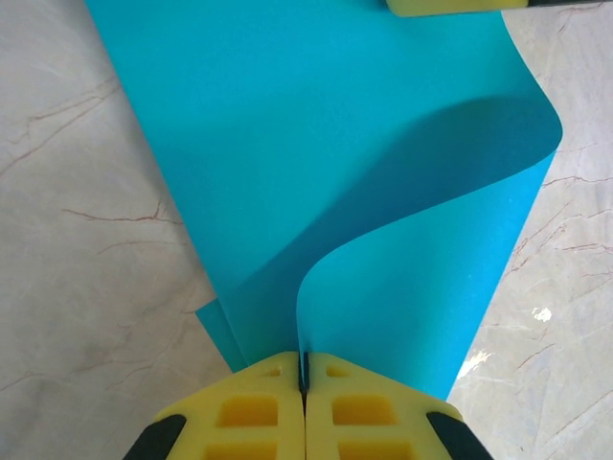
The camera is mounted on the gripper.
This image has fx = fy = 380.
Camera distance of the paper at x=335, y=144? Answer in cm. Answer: Approximately 8.9cm
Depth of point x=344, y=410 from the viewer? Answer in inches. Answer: Approximately 2.7in
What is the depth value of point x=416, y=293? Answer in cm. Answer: Approximately 10.4cm
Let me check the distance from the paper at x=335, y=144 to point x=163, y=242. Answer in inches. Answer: Approximately 1.8in
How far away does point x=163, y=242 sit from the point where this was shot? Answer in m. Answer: Approximately 0.079m
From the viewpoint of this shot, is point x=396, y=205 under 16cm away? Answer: Yes
